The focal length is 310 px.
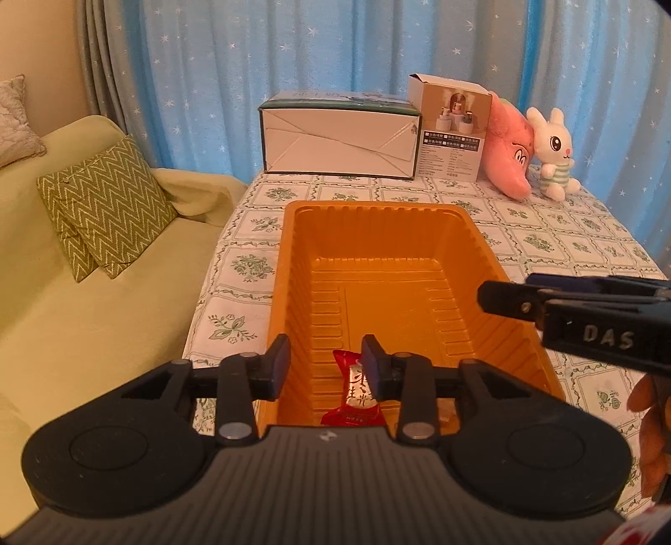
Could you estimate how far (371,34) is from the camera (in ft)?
2.224

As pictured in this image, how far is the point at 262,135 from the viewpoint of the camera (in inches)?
19.78

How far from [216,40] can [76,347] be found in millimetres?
997

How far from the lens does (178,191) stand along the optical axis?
1002 mm

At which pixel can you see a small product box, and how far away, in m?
(455, 126), 0.487 m

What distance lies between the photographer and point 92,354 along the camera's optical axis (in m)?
0.610

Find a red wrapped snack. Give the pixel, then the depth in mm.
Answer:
[355,390], 217 mm

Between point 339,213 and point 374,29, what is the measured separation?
0.670m

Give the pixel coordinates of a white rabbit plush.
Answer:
(552, 155)

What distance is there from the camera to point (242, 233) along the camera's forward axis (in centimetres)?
40.9

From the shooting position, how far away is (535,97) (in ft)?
1.874

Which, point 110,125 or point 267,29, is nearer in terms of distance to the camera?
point 267,29

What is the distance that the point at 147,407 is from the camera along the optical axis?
0.061 metres

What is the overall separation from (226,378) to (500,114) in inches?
24.23

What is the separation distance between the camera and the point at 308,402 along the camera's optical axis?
23.1cm

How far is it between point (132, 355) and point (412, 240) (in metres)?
0.683

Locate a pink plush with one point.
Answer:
(508, 151)

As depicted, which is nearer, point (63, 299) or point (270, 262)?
point (270, 262)

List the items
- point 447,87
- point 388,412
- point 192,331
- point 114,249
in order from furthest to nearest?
point 114,249 → point 447,87 → point 192,331 → point 388,412

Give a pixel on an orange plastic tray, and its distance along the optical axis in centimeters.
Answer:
(390,268), 36.3 centimeters

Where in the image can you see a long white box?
(340, 138)

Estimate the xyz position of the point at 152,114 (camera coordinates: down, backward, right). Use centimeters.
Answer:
(-59.5, -99.1, -68.9)

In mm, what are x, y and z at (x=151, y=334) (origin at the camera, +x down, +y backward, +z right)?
(175, -687, -442)
